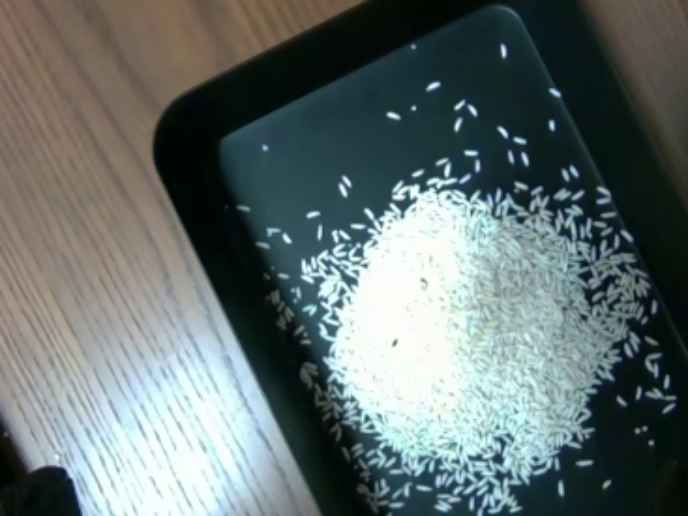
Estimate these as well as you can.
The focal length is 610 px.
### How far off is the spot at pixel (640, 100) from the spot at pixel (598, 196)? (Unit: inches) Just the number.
1.9

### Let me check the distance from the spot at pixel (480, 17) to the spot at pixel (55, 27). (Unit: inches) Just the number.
8.1

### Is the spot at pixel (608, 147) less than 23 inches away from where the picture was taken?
Yes.

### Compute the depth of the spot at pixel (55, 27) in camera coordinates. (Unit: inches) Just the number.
12.1

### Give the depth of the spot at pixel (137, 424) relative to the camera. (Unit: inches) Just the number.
11.6

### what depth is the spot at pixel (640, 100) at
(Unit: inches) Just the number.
11.0

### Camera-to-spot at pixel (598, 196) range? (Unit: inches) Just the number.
10.9

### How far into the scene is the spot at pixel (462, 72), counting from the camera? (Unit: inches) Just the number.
11.2

